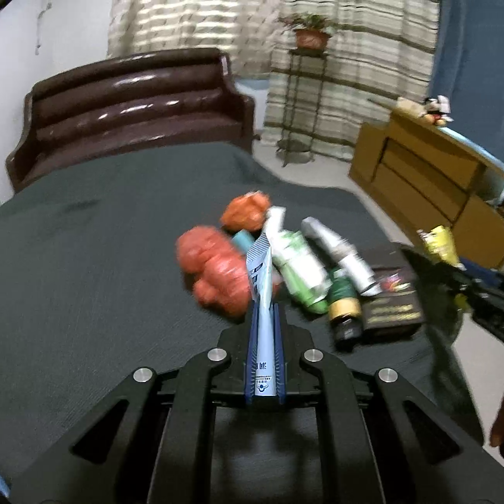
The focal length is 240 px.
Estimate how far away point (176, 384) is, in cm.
6.7
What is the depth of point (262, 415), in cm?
13.0
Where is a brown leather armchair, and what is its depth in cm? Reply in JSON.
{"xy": [116, 106], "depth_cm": 138.2}
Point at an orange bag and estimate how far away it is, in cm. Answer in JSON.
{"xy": [245, 212], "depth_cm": 23.8}
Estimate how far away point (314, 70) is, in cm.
152.2
